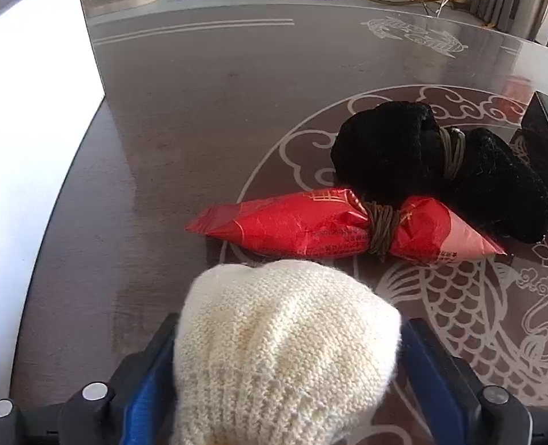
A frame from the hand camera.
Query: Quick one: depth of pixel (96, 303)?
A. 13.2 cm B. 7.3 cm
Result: A
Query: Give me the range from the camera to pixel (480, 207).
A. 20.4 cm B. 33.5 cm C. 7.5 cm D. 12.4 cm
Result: D
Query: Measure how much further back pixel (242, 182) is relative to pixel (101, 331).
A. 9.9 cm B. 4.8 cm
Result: B
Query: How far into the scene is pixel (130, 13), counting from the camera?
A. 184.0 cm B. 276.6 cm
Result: A
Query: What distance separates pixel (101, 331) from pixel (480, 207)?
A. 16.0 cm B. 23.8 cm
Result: A
